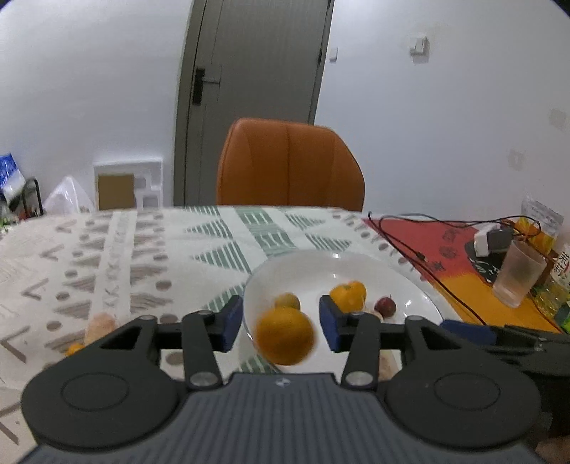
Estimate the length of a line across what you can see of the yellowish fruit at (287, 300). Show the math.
True size ≈ 2.4 cm
Edges: (275, 299), (299, 302)
Size in pixels = sqrt((299 - 275)^2 + (302 - 299)^2) = 24 px
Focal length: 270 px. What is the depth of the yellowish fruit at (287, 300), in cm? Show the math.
Distance = focal length * true size / size in pixels = 270 * 2.4 / 24 = 27.0 cm
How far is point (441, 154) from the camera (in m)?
0.805
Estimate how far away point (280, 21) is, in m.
1.238
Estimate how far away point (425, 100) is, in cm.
81.8
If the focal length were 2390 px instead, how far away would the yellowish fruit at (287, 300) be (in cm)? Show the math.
Distance = focal length * true size / size in pixels = 2390 * 2.4 / 24 = 239.0 cm
